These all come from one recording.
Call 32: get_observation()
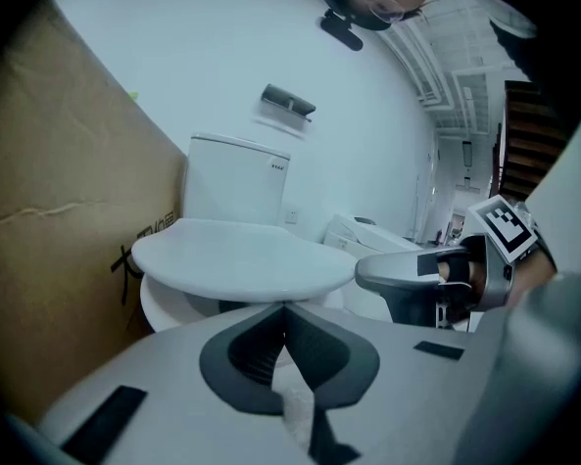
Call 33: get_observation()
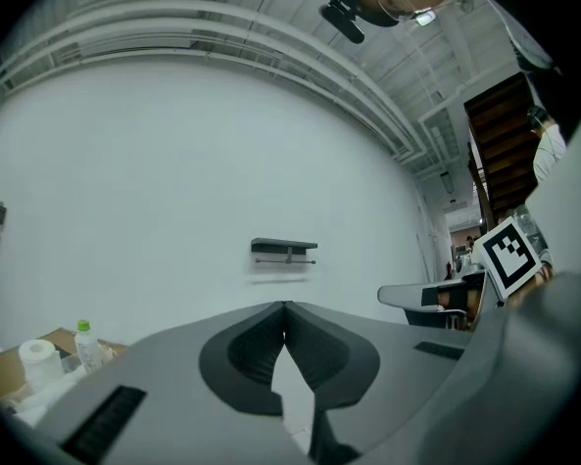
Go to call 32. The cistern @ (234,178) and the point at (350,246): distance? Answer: About 65.1 centimeters.
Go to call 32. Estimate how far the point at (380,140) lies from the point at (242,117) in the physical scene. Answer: About 119.5 centimeters.
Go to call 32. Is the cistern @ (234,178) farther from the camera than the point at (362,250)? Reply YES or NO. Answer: NO.
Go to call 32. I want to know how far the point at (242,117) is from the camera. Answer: About 59.2 centimeters.
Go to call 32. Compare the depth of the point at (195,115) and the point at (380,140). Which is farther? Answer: The point at (380,140).
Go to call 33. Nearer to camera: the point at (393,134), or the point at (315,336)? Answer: The point at (315,336).
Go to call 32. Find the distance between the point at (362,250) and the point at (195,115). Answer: About 103.9 centimeters.
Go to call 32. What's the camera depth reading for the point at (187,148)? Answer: About 52.4 centimeters.
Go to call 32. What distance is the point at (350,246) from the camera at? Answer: About 77.3 centimeters.
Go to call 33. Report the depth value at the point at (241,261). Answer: About 57.3 centimeters.
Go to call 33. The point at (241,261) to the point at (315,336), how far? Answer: About 54.9 centimeters.
